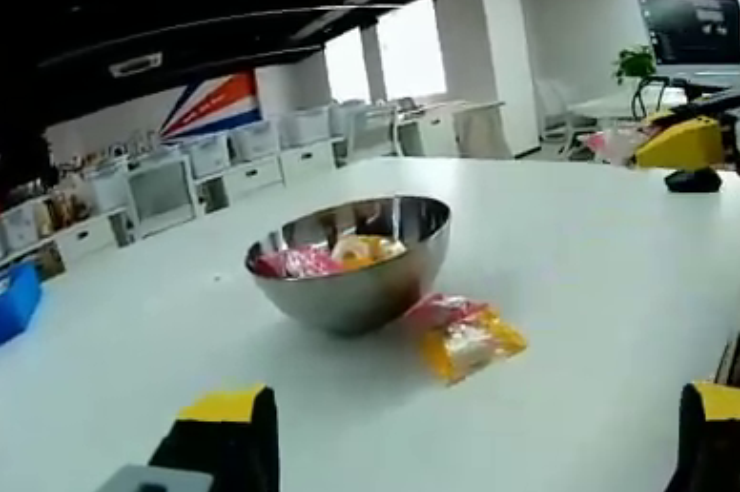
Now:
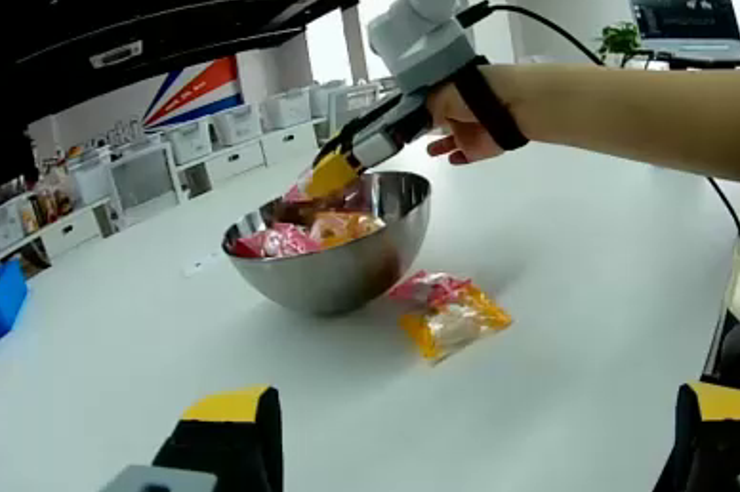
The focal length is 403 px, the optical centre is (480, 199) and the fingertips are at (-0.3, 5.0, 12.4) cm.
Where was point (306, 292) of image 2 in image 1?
[326, 312]
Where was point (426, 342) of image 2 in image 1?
[443, 363]
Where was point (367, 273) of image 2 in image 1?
[387, 295]
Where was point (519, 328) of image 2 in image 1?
[534, 352]
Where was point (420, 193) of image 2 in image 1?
[440, 218]
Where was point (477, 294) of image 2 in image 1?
[493, 318]
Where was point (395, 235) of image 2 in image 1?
[415, 259]
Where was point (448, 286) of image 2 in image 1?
[465, 310]
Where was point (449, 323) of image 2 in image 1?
[465, 345]
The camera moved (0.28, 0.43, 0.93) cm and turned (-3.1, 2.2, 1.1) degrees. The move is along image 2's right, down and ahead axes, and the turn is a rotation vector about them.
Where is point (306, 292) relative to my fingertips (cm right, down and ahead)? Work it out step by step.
In image 1: (326, 312)
Lens distortion: too large to triangulate
Estimated depth ≈ 27.4 cm
Right of the camera ≈ -12.9 cm
Down from the camera ≈ 6.9 cm
Offset = (right, down, depth) - fingertips = (-12.9, 6.9, 27.4) - (-0.3, 5.0, 12.4) = (-12.6, 1.9, 15.0) cm
Would closing now pinch that exact spot? no
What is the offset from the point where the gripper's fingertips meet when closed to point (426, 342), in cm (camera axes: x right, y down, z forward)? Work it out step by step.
In image 1: (443, 363)
Lens distortion: small
Corrected for the turn = (443, 363) rotated by (3.1, -2.2, -1.1) degrees = (431, 340)
Parallax in x = 431 - 426 = 5 px, too small to triangulate
Estimated depth ≈ 27.3 cm
Right of the camera ≈ -3.8 cm
Down from the camera ≈ 10.2 cm
Offset = (right, down, depth) - fingertips = (-3.8, 10.2, 27.3) - (-0.3, 5.0, 12.4) = (-3.5, 5.2, 14.9) cm
Would closing now pinch that exact spot? no
